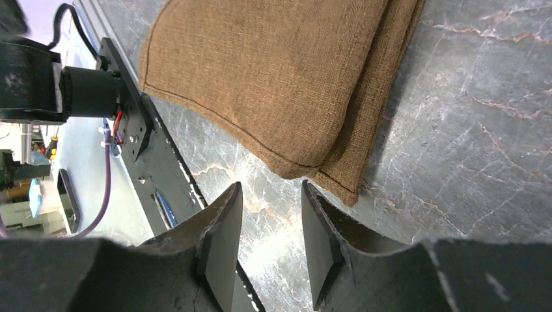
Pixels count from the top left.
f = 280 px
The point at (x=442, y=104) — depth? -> approx. 0.131 m
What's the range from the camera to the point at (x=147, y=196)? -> approx. 0.357 m
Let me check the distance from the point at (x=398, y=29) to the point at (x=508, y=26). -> approx. 0.041 m
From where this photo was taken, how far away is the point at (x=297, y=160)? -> approx. 0.157 m
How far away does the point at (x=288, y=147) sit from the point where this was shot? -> approx. 0.162 m
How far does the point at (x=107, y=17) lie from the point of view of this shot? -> approx. 0.426 m
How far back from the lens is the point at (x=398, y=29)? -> approx. 0.131 m
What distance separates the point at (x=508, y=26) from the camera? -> approx. 0.113 m
